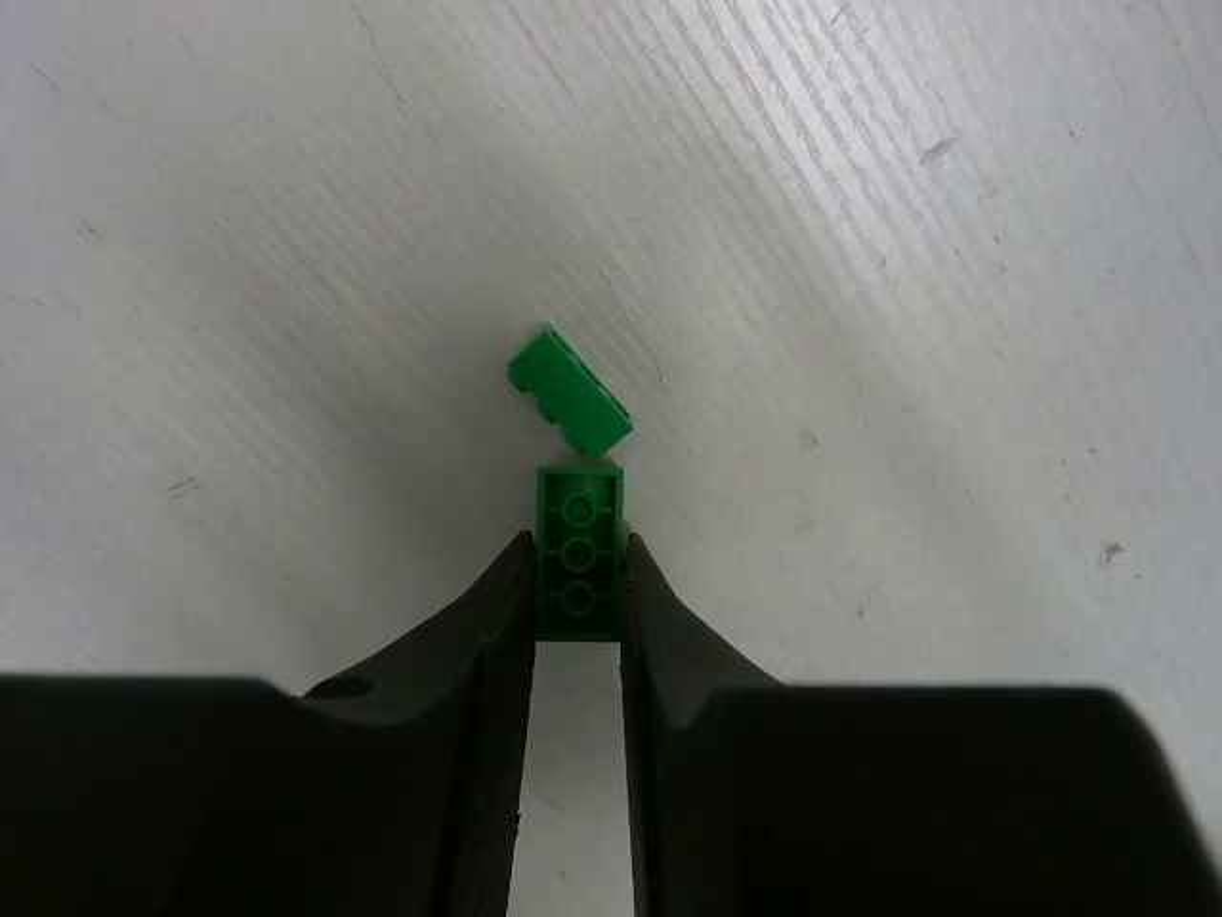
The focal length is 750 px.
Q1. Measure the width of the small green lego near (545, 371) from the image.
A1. About 0.5 inches.

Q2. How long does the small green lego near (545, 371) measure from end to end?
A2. About 0.9 inches.

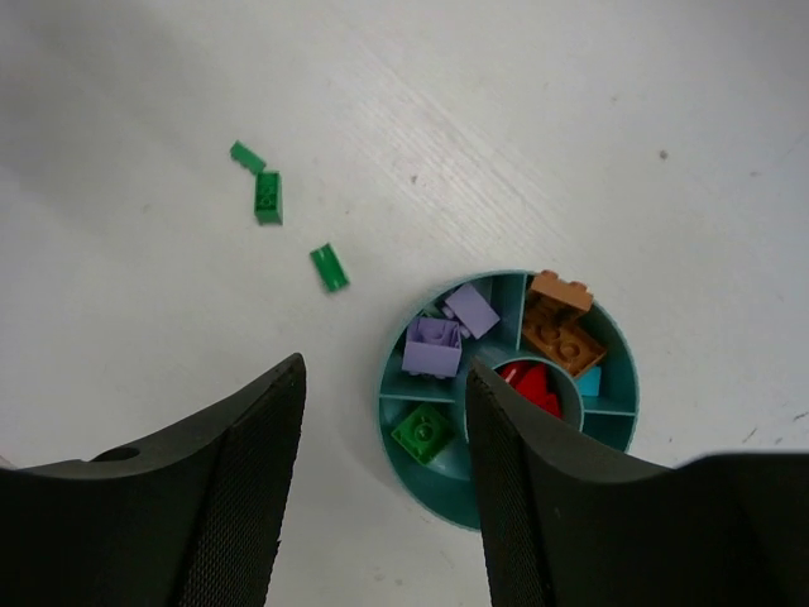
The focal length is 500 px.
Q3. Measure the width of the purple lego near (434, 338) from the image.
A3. About 1.2 inches.

